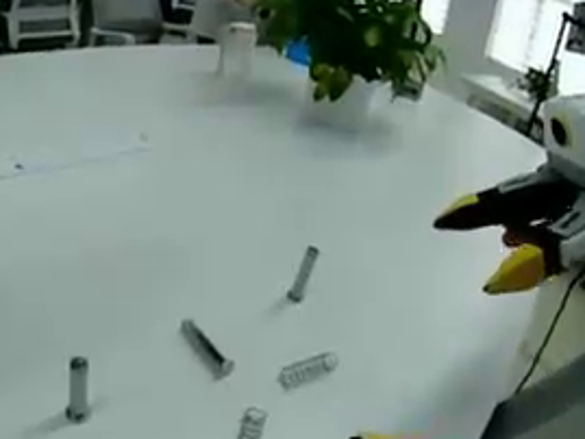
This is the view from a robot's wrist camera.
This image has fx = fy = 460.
Judge whether the pins seen at 77,387 lies more than 130 mm away from the camera.
a. No b. Yes
Answer: b
So how far away from us is pixel 290,20 in this picture?
a. 1382 mm b. 866 mm c. 543 mm d. 340 mm
Answer: b
Which one is closer to the lens, pixel 190,140 or pixel 103,379, in this image?
a. pixel 103,379 b. pixel 190,140
Answer: a
Estimate the distance that separates pixel 103,379 and pixel 272,357.
a. 141 mm b. 218 mm
Answer: a
Say how much deeper pixel 525,120 sits than pixel 272,357.
a. 2565 mm b. 1305 mm
Answer: a
the camera and pixel 444,166 less than 750 mm apart?
a. No b. Yes
Answer: a
What's the camera depth reading for pixel 177,66?
a. 2251 mm b. 1116 mm
Answer: b
Between pixel 444,166 and the pins seen at 77,387, what's the distance?
a. 904 mm b. 531 mm
Answer: a
